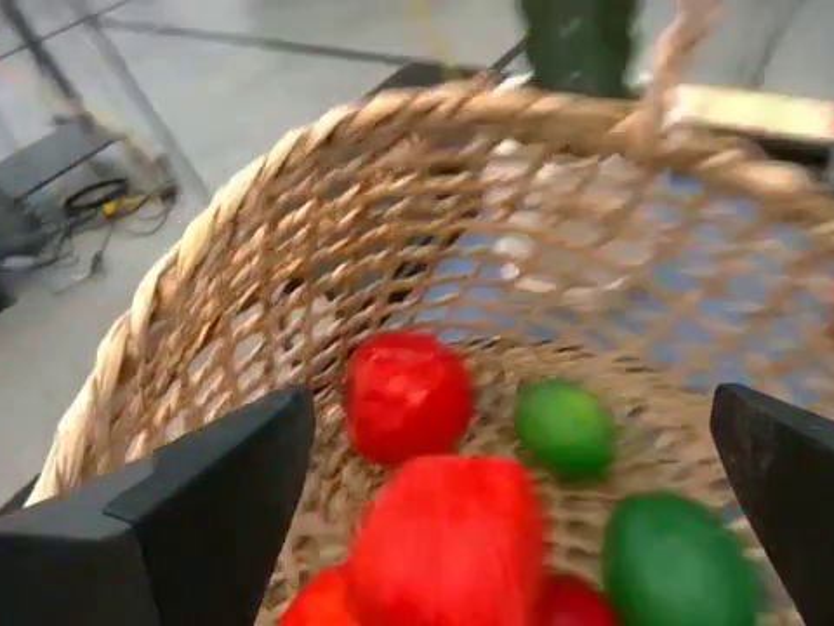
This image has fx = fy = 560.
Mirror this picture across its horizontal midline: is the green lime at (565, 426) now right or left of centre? Right
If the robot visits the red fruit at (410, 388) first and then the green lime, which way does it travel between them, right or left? Right
